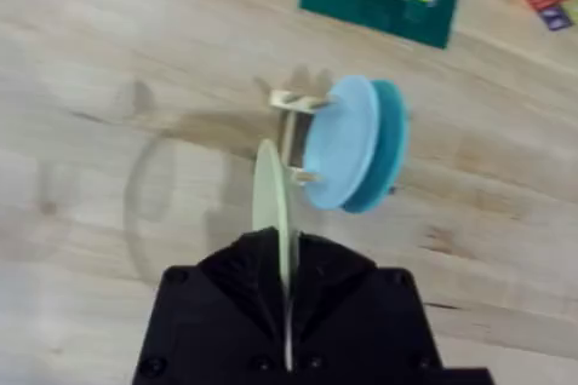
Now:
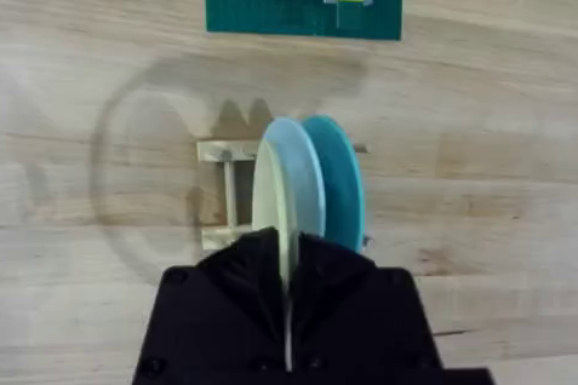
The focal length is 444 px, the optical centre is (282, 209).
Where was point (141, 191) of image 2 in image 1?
[218, 120]
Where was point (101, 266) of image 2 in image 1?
[173, 174]
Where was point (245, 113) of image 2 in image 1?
[313, 77]
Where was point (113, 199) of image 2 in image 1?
[196, 121]
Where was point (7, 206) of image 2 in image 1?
[115, 107]
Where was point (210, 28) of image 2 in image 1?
[300, 4]
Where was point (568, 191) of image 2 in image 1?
[562, 207]
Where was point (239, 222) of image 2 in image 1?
[290, 163]
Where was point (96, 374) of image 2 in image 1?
[147, 263]
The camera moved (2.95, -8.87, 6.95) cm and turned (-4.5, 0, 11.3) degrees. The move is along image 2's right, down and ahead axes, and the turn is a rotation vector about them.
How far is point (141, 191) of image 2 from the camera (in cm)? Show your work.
In image 1: (218, 120)
Lens distortion: small
Corrected for the turn = (218, 120) rotated by (4.5, 0, -11.3) degrees = (197, 98)
Shift in y = 98 - 191 = -93 px
Pixels from centre = 98 - 209 = -111 px
Depth = (focal length * move down - pixels from centre * move ahead) / shift = (444 * (-8.87) - (-111) * 6.95) / (-93) = (-3938.28 - (-771.45)) / (-93) = -3166.83 / (-93) = 34.1 cm
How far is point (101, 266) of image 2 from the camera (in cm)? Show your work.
In image 1: (173, 174)
Lens distortion: small
Corrected for the turn = (173, 174) rotated by (4.5, 0, -11.3) degrees = (164, 161)
Shift in y = 161 - 266 = -105 px
Pixels from centre = 161 - 209 = -48 px
Depth = (focal length * move down - pixels from centre * move ahead) / shift = (444 * (-8.87) - (-48) * 6.95) / (-105) = (-3938.28 - (-333.6)) / (-105) = -3604.68 / (-105) = 34.3 cm
